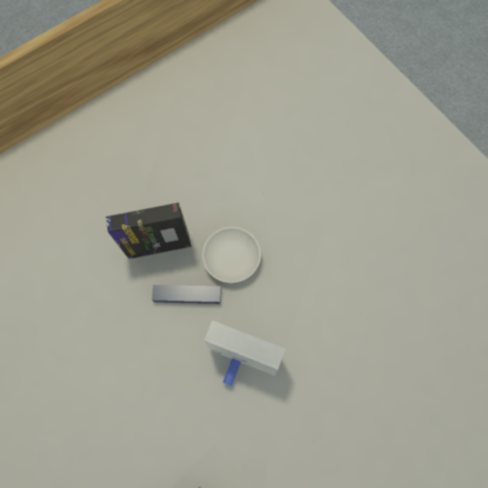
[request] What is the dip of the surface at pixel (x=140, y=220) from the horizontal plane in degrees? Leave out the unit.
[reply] 1
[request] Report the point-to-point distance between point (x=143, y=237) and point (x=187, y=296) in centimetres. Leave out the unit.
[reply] 12.3
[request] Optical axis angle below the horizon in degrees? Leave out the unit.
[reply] 71
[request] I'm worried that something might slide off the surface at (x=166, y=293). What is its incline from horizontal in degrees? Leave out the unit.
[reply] 0
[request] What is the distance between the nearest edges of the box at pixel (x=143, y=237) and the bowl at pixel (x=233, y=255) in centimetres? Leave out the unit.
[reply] 2.4
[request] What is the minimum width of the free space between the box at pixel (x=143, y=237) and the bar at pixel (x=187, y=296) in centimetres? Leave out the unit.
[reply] 5.8
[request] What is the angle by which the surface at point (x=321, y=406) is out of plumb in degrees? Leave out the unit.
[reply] 90
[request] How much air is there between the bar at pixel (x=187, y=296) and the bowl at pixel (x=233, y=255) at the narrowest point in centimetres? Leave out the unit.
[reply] 0.9
